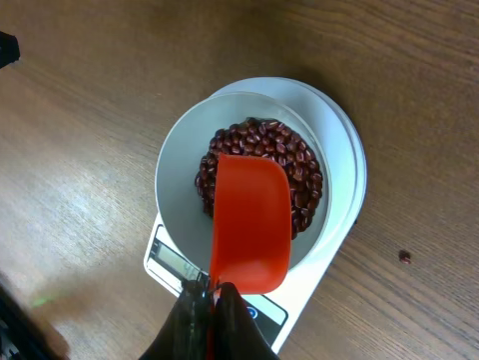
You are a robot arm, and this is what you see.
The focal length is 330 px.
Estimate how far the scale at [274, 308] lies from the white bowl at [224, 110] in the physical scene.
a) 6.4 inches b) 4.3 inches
a
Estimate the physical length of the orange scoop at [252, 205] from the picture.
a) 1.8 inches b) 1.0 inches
a
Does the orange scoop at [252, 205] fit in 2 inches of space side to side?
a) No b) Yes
b
